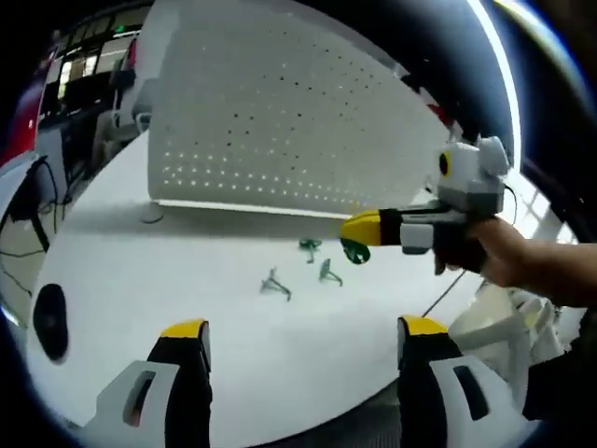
Prompt: So how far away from us is the small green plastic hook @ x=354, y=251 in this picture? Answer in cm.
Response: It's 19.7 centimeters away.

Prompt: Need the farther of the spot at pixel x=242, y=372 and the spot at pixel x=244, y=287 from the camera.
Response: Looks like the spot at pixel x=244, y=287.

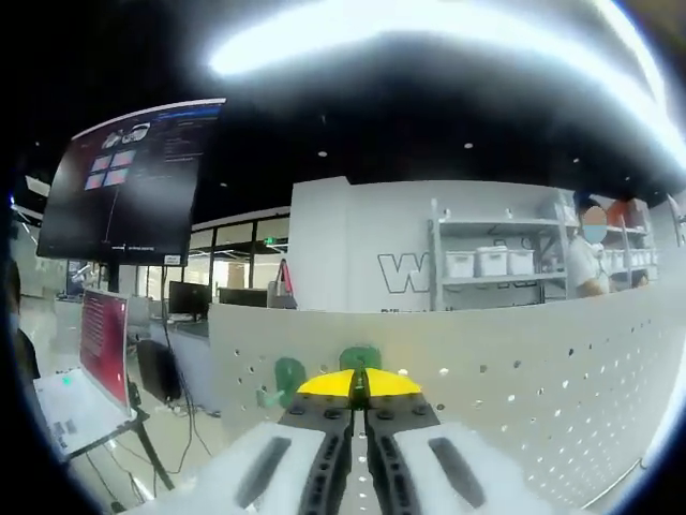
Prompt: So how far away from us is the pegboard @ x=504, y=376 in this picture? Answer in cm.
Response: It's 11.0 centimeters away.

Prompt: Need the farther of the mounted hook @ x=288, y=376 and the spot at pixel x=363, y=155 from the camera.
Response: Looks like the spot at pixel x=363, y=155.

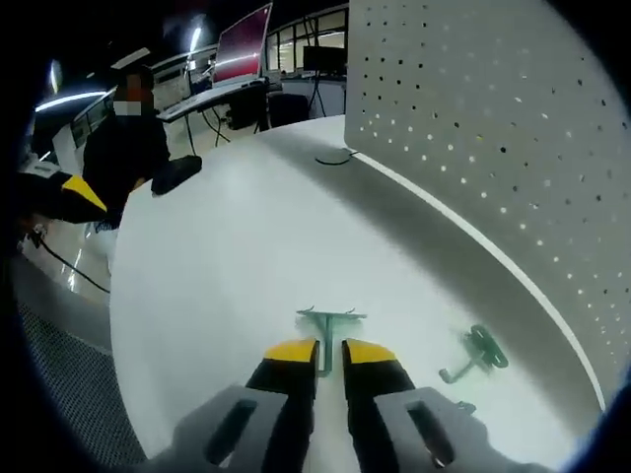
Prompt: So how far away from us is the green hooks @ x=325, y=320 in this picture? Answer in cm.
Response: It's 13.6 centimeters away.

Prompt: Need the farther of the spot at pixel x=199, y=199 and the spot at pixel x=477, y=209 from the camera.
Response: Looks like the spot at pixel x=199, y=199.

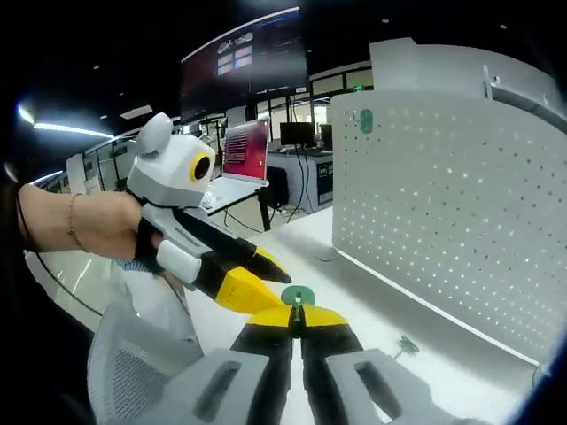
Prompt: So how far away from us is the hook assembly @ x=298, y=296 in this picture? Answer in cm.
Response: It's 13.0 centimeters away.

Prompt: Need the farther of the spot at pixel x=248, y=208 and the spot at pixel x=419, y=258 from the camera.
Response: Looks like the spot at pixel x=248, y=208.

